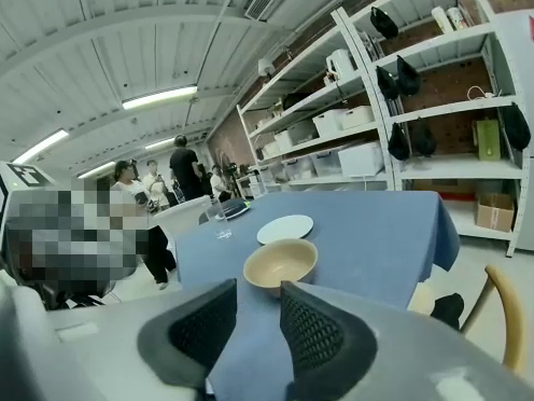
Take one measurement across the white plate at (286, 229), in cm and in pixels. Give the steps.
True size ≈ 15.4 cm
Opposite edges: (258, 233), (314, 223)
Size in pixels = sqrt((314 - 258)^2 + (233 - 223)^2) = 57 px
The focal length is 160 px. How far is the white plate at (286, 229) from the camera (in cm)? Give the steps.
Distance = focal length * true size / size in pixels = 160 * 15.4 / 57 = 43.2 cm
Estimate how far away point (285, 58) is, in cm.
196.2
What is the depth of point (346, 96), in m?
1.519
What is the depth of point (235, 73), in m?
2.716
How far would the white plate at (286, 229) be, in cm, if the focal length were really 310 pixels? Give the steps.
Distance = focal length * true size / size in pixels = 310 * 15.4 / 57 = 83.8 cm
